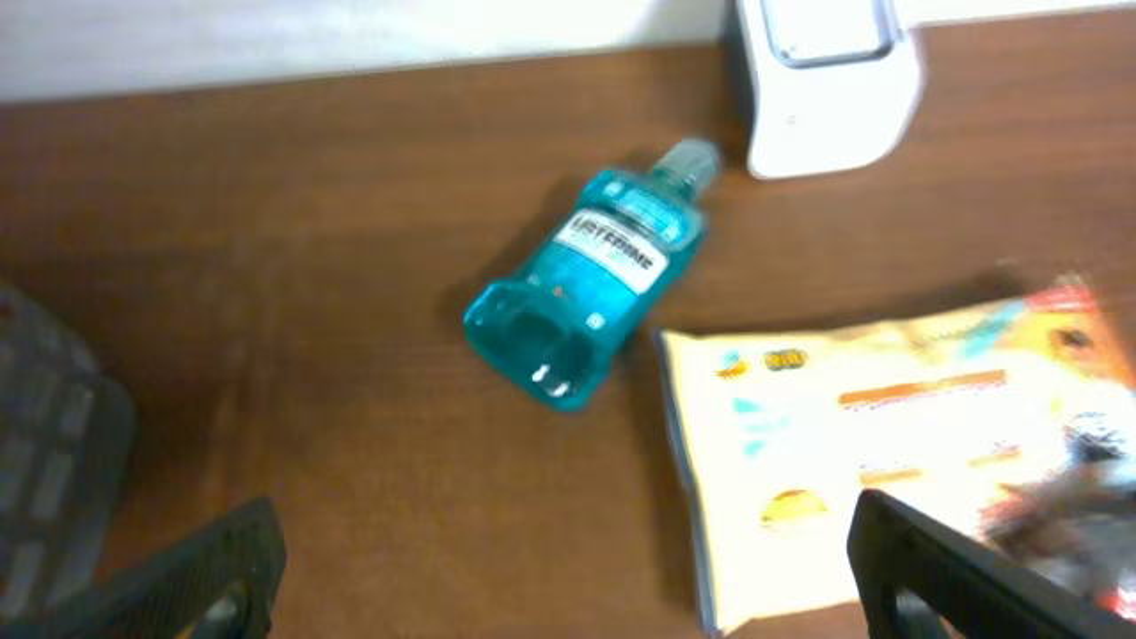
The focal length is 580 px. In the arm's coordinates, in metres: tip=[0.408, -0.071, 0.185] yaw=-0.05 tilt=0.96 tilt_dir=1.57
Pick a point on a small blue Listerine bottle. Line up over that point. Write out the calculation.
Small blue Listerine bottle: pixel (554, 316)
Going straight down, the gripper lands at: (588, 596)
Error right in the image ≈ -0.016 m
Error up in the image ≈ 0.128 m
Image right, in the arm's axes = (cos(yaw), sin(yaw)) = (cos(-0.05), sin(-0.05)) = (0.999, -0.050)
Image up, in the arm's axes = (-sin(yaw), cos(yaw)) = (0.050, 0.999)
Move = error right · image right + error up · image up = -0.016 · (0.999, -0.050) + 0.128 · (0.050, 0.999) = (-0.010, 0.129) m
New position = tip + move = (0.408, -0.071) + (-0.010, 0.129) = (0.398, 0.058) m
Distance to move = √((-0.010)² + 0.129²) = 0.129 m
Lined up before the move (within 0.02 m)? 0.129 ≥ 0.02, so no
